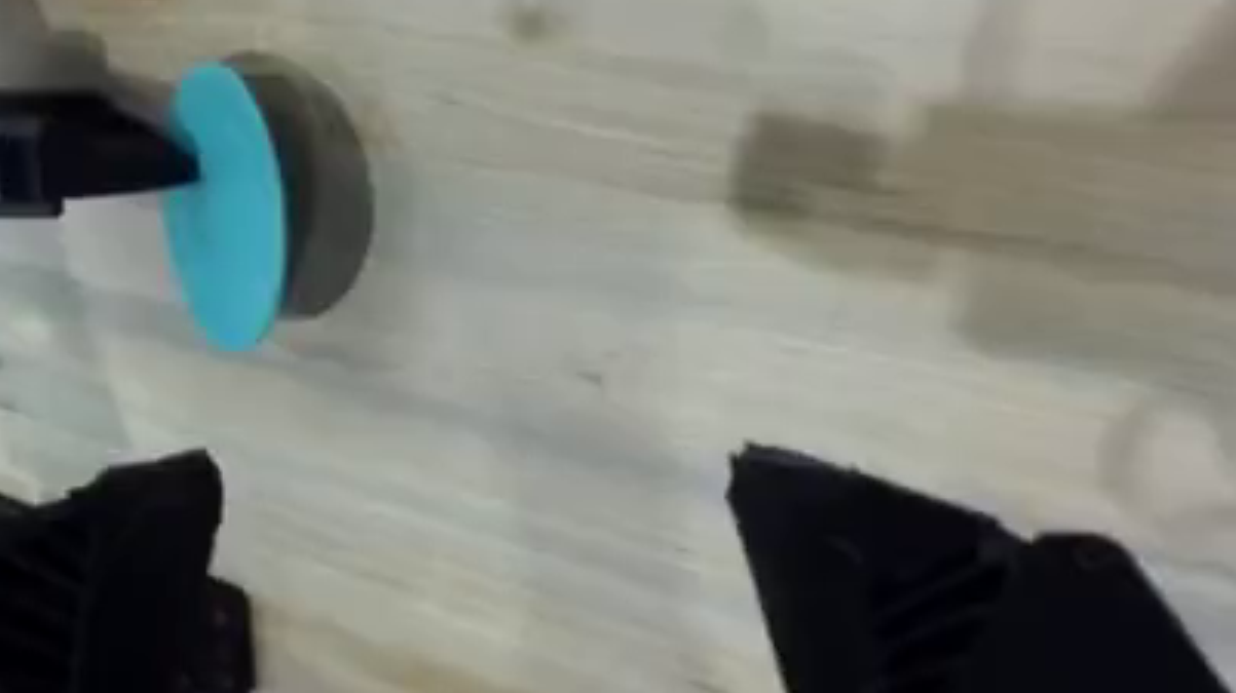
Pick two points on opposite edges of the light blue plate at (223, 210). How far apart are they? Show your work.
True size ≈ 11.5 cm
Opposite edges: (226, 66), (226, 349)
Apparent size = 349 - 66 = 283 px
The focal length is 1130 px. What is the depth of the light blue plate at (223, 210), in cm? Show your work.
Distance = focal length · true size / apparent size = 1130 · 11.5 / 283 = 45.9 cm
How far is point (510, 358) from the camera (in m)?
0.444
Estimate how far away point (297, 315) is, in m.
0.492
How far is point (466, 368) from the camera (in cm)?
45.6
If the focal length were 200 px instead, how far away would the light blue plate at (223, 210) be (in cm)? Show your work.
Distance = focal length · true size / apparent size = 200 · 11.5 / 283 = 8.1 cm
